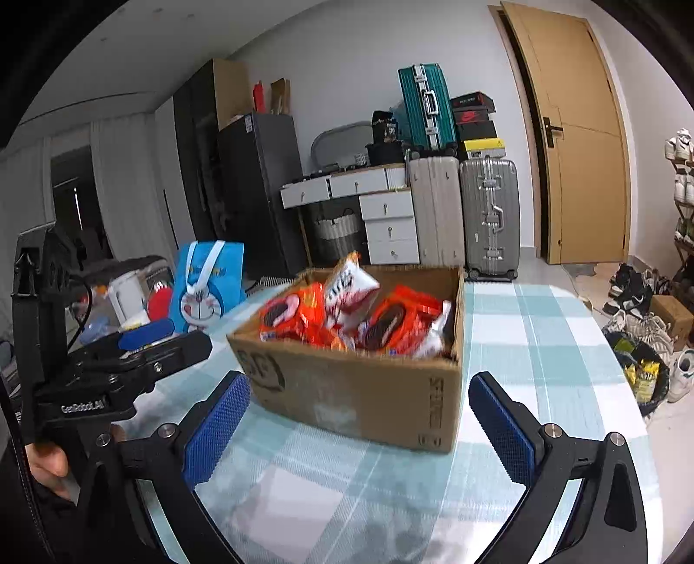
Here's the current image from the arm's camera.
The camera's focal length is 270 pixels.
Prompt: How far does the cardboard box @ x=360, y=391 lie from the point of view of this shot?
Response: About 17.2 centimeters

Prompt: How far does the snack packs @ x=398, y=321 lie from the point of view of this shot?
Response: About 21.2 centimeters

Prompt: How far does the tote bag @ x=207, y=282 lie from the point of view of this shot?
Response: About 58.4 centimeters

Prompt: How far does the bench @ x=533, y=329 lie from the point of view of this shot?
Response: About 29.6 centimeters

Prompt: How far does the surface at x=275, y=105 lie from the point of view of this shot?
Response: About 199.4 centimeters

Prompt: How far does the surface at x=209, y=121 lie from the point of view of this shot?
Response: About 185.9 centimeters

